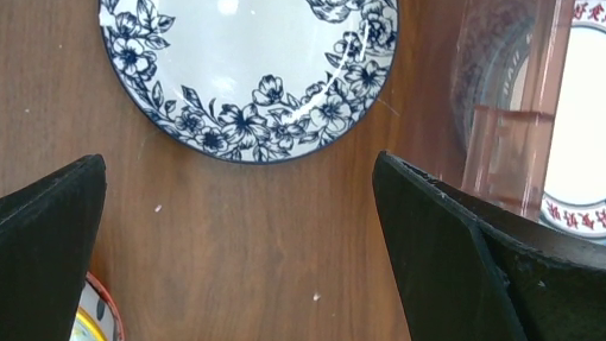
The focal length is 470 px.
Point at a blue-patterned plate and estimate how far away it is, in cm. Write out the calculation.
Pixel: (250, 14)
Opposite edges: (100, 10), (397, 10)
Size in pixels = 397 - 100 = 297 px
Actual size ≈ 21.5 cm
Depth = focal length × actual size / size in pixels = 470 × 21.5 / 297 = 34.0 cm
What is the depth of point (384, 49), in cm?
35.1
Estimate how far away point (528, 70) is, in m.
0.225
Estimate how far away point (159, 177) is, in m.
0.332
